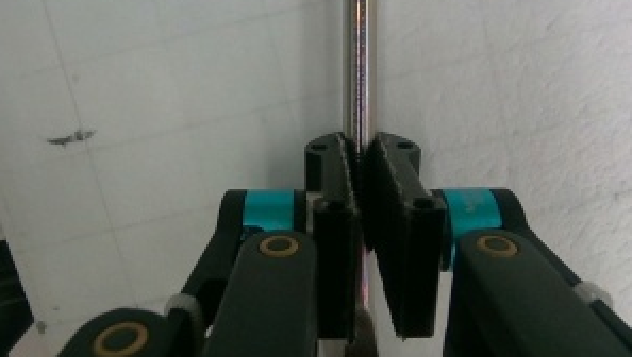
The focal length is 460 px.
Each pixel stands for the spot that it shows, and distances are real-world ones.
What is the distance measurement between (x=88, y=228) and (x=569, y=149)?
116 millimetres

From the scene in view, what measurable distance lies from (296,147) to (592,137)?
6.9cm

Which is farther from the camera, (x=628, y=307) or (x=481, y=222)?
(x=628, y=307)

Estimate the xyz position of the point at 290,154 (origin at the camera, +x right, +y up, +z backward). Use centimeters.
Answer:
(-0.6, 0.6, -10.8)

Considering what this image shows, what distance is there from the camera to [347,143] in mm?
98

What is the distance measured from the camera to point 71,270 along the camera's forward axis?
11.4 centimetres

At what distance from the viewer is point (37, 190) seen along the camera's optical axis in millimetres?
110

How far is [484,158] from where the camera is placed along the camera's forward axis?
109 millimetres

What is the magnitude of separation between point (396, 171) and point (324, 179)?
13 mm

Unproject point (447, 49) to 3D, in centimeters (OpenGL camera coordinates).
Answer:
(3.0, 2.9, -10.4)

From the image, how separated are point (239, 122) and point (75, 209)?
0.148 ft

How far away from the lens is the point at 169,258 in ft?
0.370

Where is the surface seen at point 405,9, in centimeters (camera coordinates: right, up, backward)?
(2.0, 3.8, -10.2)

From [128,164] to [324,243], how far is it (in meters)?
0.059

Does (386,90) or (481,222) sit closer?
(481,222)

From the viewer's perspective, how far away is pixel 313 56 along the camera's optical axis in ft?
0.341

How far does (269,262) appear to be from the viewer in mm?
65

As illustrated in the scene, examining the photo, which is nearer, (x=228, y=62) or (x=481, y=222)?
(x=481, y=222)

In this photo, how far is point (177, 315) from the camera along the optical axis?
0.202ft

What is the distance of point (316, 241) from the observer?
0.244 ft

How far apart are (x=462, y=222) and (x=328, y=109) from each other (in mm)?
43
